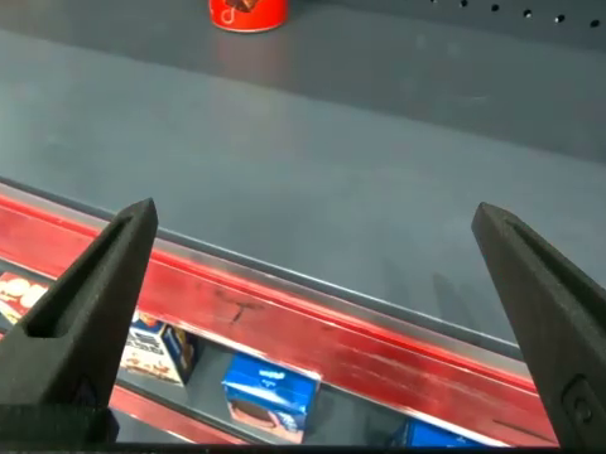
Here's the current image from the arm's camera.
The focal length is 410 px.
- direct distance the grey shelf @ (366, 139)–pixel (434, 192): 4.9 centimeters
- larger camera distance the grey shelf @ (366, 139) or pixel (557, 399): the grey shelf @ (366, 139)
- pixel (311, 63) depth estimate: 27.7 centimeters
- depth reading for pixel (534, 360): 9.5 centimeters
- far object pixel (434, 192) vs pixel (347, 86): pixel (347, 86)
